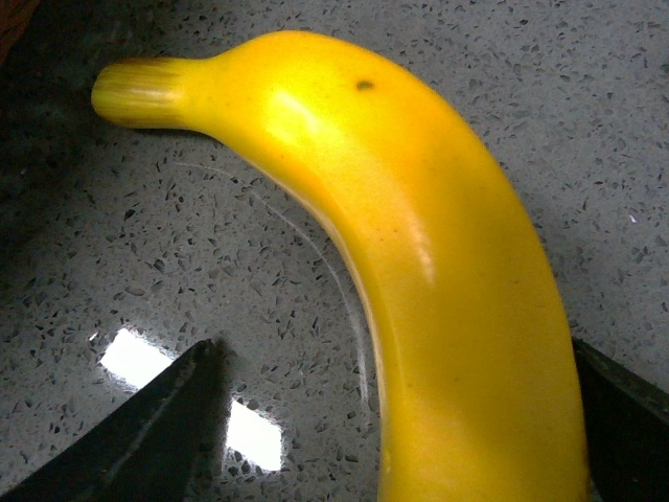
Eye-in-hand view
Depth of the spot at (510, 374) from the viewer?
Roughly 7.1 centimetres from the viewpoint.
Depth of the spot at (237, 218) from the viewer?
Roughly 11.4 centimetres from the viewpoint.
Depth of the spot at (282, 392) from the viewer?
Roughly 10.5 centimetres from the viewpoint.
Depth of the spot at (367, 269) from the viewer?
Roughly 7.9 centimetres from the viewpoint.
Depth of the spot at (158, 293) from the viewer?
Roughly 10.9 centimetres from the viewpoint.
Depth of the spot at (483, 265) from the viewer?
Roughly 7.3 centimetres from the viewpoint.
